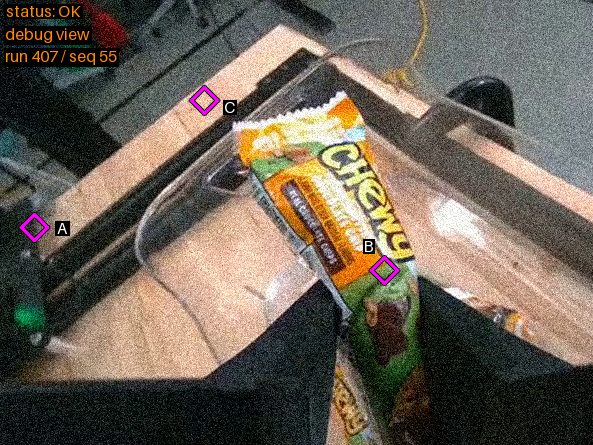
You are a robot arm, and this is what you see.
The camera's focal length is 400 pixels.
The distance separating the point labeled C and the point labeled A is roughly 21.5 cm.
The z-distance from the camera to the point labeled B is 8.9 cm.
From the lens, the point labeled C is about 45.6 cm away.
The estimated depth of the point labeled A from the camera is 42.5 cm.
